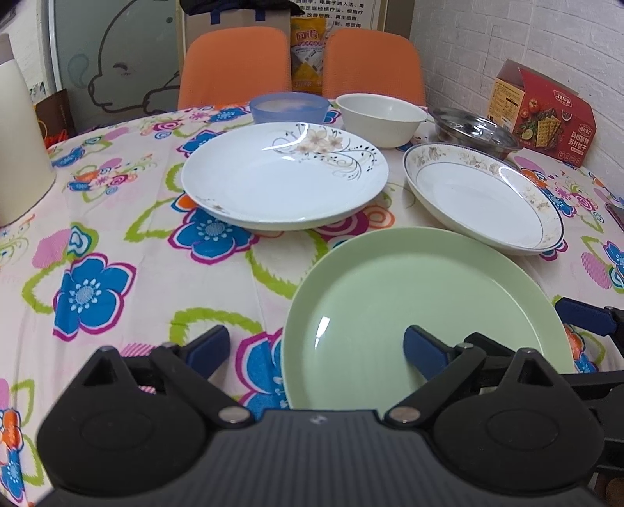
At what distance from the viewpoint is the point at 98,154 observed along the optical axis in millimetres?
324

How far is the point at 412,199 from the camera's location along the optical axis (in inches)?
10.34

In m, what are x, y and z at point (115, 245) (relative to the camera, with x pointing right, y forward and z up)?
(-0.173, 0.198, 0.011)

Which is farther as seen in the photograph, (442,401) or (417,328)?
(417,328)

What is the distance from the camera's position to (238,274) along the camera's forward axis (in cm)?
18.7

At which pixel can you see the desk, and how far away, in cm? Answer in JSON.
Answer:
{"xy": [137, 273], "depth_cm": 18.0}

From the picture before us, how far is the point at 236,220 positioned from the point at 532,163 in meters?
0.492

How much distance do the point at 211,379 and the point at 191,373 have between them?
7.1 centimetres

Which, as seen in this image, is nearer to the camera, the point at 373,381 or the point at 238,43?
the point at 373,381

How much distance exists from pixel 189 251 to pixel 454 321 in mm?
191

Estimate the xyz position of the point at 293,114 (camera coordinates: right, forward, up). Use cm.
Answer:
(-3.2, 29.6, 16.3)

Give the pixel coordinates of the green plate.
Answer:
(425, 320)

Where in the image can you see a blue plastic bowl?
[289,107]

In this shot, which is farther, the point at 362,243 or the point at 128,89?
the point at 128,89

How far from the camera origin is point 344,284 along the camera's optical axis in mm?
182

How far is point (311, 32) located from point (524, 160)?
1.075m

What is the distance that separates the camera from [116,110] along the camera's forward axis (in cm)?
111.1

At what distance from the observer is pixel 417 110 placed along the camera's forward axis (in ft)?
1.101

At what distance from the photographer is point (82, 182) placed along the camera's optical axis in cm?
26.6

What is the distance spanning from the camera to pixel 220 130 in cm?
36.0

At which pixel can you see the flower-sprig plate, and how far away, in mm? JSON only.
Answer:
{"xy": [285, 176], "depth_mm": 272}
